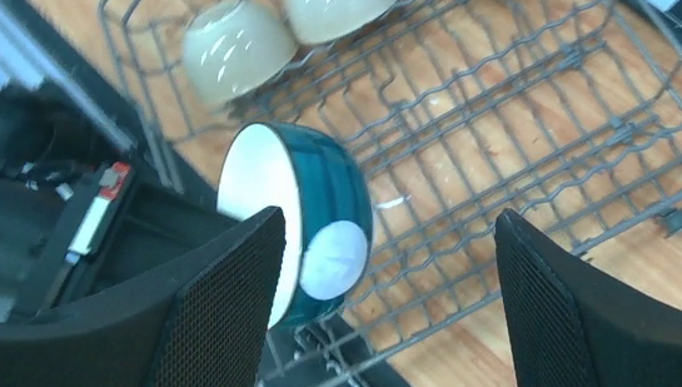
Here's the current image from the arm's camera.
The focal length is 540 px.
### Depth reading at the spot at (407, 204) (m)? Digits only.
0.511

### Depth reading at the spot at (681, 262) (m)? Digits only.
0.426

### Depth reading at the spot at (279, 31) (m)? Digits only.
0.507

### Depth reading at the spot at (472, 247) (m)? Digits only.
0.484

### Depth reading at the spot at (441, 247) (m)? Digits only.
0.494

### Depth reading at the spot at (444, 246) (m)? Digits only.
0.493

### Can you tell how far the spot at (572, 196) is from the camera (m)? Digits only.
0.463

